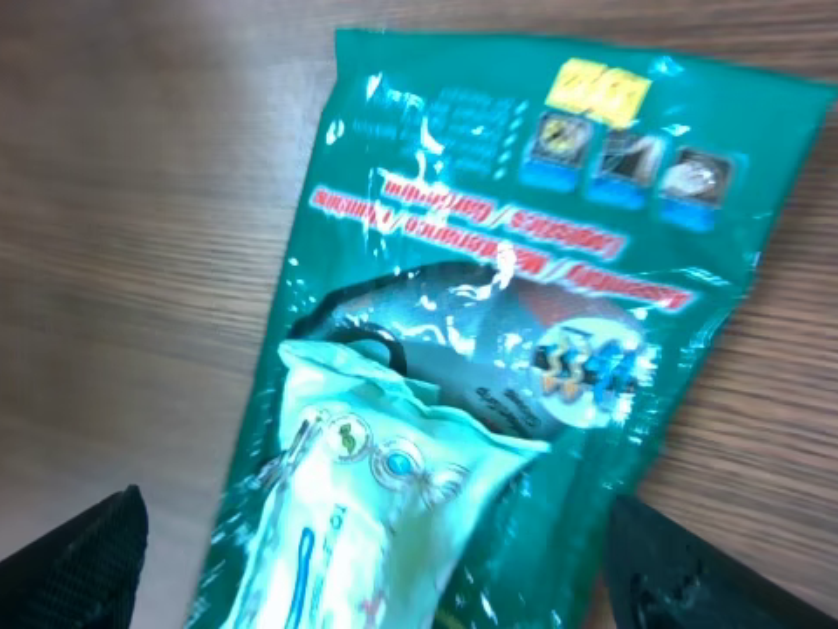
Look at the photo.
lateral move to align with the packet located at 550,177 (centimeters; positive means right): +5
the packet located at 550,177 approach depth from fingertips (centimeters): 8
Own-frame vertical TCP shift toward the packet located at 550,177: up
